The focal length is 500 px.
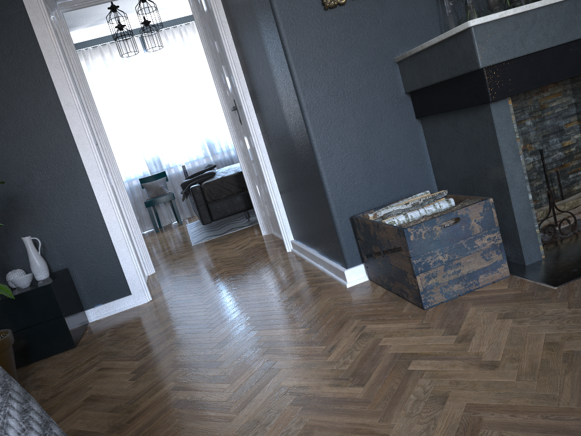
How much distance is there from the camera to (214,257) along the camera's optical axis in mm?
4133

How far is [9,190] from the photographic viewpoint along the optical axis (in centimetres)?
309

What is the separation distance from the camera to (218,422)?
1548mm

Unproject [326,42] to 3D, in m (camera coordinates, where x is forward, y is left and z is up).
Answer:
(2.29, -0.16, 0.83)

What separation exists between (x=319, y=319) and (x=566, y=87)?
68.6 inches

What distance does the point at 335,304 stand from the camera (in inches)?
88.6

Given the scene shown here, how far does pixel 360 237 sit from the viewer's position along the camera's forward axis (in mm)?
2336

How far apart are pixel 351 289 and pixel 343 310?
24cm

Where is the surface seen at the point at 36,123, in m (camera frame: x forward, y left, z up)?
(3.08, 1.56, 0.63)

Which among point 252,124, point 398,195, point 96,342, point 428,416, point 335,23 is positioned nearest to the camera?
point 428,416

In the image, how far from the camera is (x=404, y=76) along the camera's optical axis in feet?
7.76

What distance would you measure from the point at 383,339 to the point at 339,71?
4.09 ft

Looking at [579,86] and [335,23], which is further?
[579,86]

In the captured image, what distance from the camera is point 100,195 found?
10.4ft

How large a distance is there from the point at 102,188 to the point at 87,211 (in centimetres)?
18

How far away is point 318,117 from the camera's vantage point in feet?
7.62

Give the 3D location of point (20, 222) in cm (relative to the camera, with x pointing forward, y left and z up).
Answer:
(312, 167, 2)

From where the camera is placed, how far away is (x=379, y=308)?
2.05 metres

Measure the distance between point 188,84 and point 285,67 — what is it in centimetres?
564

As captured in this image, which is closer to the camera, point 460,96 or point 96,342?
point 460,96

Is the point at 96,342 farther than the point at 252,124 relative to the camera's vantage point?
No

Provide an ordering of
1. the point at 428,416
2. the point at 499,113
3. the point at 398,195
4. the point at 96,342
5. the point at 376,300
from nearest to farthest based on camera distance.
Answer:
1. the point at 428,416
2. the point at 499,113
3. the point at 376,300
4. the point at 398,195
5. the point at 96,342

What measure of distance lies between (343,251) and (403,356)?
2.86 ft
